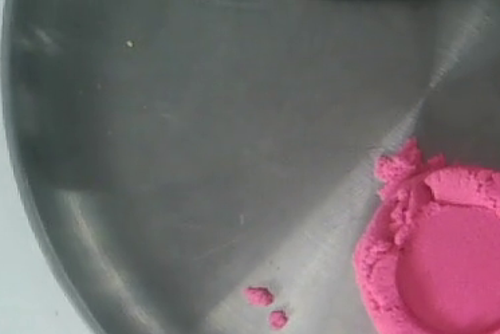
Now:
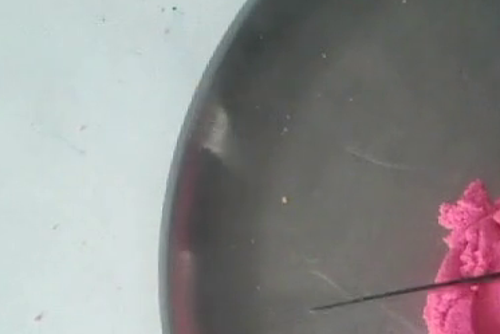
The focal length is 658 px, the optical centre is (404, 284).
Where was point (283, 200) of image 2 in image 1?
[127, 44]
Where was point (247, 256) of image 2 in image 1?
[96, 103]
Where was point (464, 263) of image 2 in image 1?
moved
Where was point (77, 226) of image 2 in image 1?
out of view
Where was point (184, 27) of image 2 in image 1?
out of view
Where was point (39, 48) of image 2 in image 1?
out of view
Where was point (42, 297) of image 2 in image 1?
out of view
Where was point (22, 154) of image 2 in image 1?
out of view
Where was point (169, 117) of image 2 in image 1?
out of view
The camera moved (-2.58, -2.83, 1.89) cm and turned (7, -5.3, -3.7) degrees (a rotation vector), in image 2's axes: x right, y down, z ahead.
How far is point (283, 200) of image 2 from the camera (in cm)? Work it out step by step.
Match in image 1: (127, 44)
Lens distortion: small
With the camera's turn undone = (127, 44) rotated by (-7, 5.3, 3.7) degrees = (217, 124)
Shift in y = 124 - 200 = -76 px
Pixels from centre = 124 - 284 = -160 px
Depth = (focal length * move down - pixels from centre * move ahead) / shift = (658 * (-2.83) - (-160) * 1.89) / (-76) = (-1862.14 - (-302.4)) / (-76) = -1559.74 / (-76) = 20.5 cm
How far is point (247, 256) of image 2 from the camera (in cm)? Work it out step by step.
Match in image 1: (96, 103)
Lens distortion: small
With the camera's turn undone = (96, 103) rotated by (-7, 5.3, 3.7) degrees = (183, 176)
Shift in y = 176 - 256 = -80 px
Pixels from centre = 176 - 284 = -108 px
Depth = (focal length * move down - pixels from centre * move ahead) / shift = (658 * (-2.83) - (-108) * 1.89) / (-80) = (-1862.14 - (-204.12)) / (-80) = -1658.02 / (-80) = 20.7 cm
